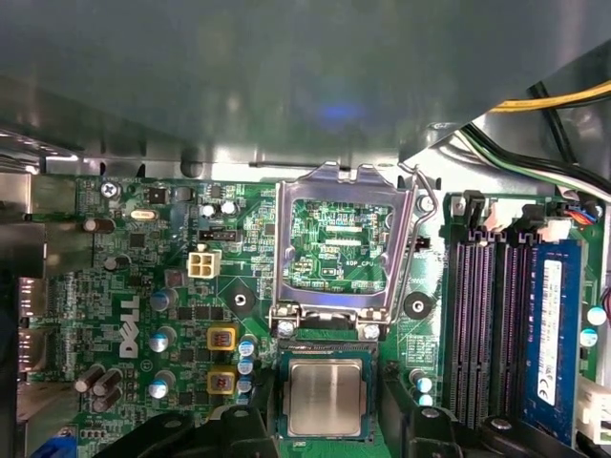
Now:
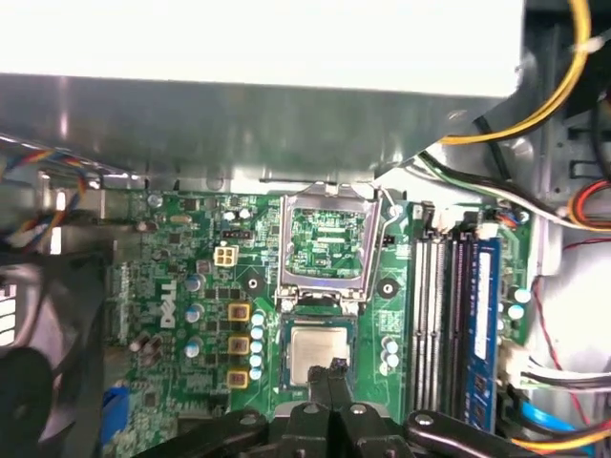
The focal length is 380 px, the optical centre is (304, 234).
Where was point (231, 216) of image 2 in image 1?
[210, 210]
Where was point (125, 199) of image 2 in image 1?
[70, 189]
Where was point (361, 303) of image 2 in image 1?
[383, 326]
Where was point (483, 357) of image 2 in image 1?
[552, 402]
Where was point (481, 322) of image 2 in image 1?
[548, 353]
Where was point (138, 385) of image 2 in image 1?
[90, 433]
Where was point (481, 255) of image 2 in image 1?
[547, 263]
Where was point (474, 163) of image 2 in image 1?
[525, 143]
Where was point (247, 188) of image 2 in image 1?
[234, 174]
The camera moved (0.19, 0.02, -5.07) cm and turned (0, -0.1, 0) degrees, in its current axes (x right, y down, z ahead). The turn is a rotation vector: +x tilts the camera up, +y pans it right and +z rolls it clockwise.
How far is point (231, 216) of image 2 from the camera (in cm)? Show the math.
Same point in image 1: (210, 210)
Lens distortion: small
With the camera's turn undone = (210, 210) rotated by (0, 0.1, 0) degrees = (211, 210)
Shift in x = 211 - 231 = -20 px
Pixels from centre = 211 - 304 = -93 px
Depth = (focal length * move right - pixels from centre * move ahead) / shift = (380 * 0.19 - (-93) * (-5.07)) / (-20) = (72.2 - 471.51) / (-20) = -399.31 / (-20) = 20.0 cm
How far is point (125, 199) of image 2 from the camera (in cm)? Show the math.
Same point in image 1: (70, 189)
Lens distortion: small
With the camera's turn undone = (70, 189) rotated by (0, 0.1, 0) degrees = (71, 189)
Shift in x = 71 - 125 = -54 px
Pixels from centre = 71 - 304 = -233 px
Depth = (focal length * move right - pixels from centre * move ahead) / shift = (380 * 0.19 - (-233) * (-5.07)) / (-54) = (72.2 - 1181.31) / (-54) = -1109.11 / (-54) = 20.5 cm
